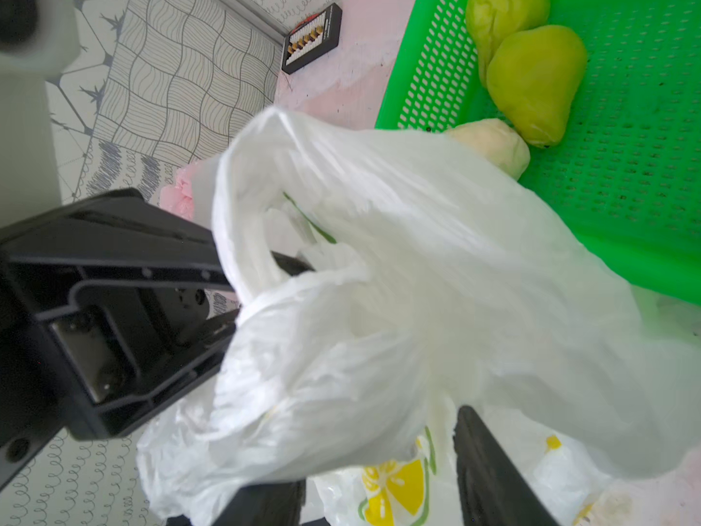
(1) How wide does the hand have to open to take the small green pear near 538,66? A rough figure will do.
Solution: About 0.07 meters.
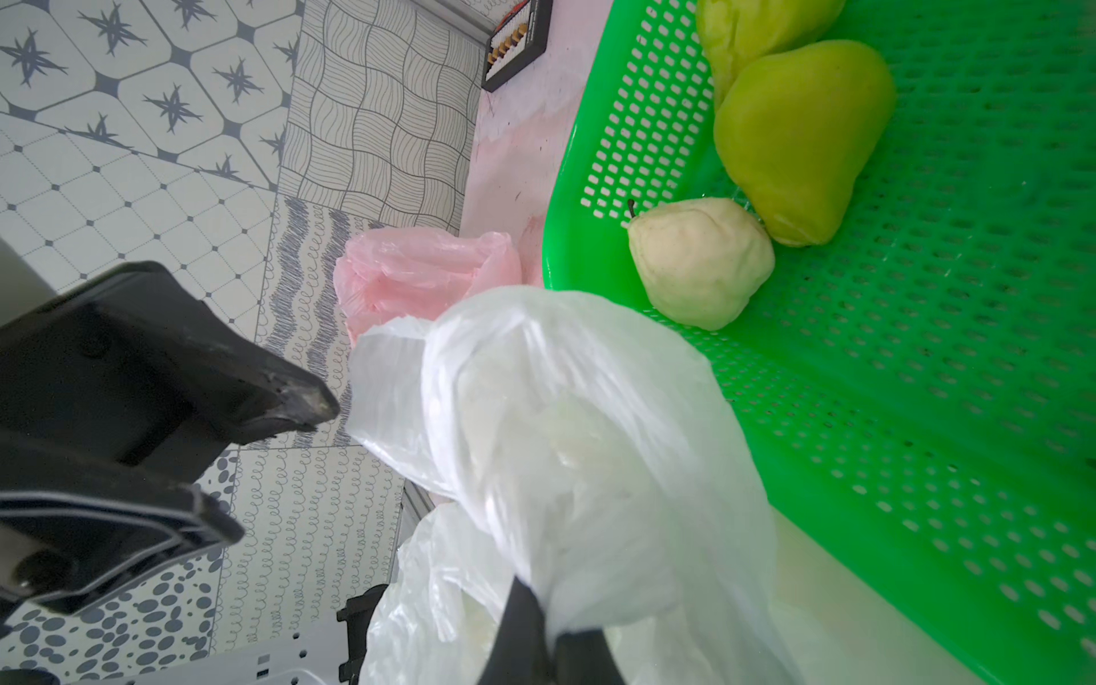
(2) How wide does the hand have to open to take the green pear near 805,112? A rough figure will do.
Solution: About 0.07 meters.
